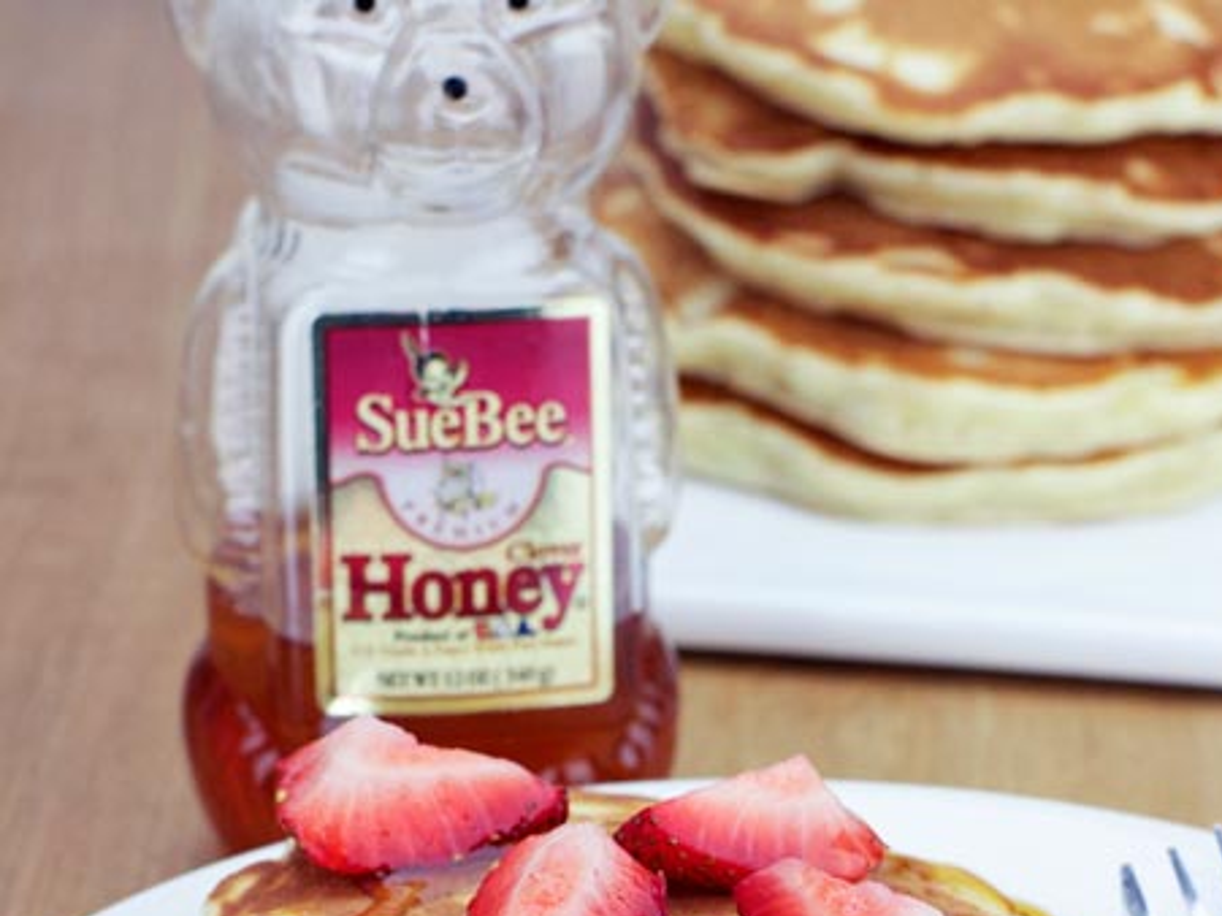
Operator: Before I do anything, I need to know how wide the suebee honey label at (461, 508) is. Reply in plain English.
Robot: Measured across, the suebee honey label at (461, 508) comes to 4cm.
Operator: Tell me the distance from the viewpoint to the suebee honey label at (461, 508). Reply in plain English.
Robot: Along the camera's viewing axis, the suebee honey label at (461, 508) is 62cm out.
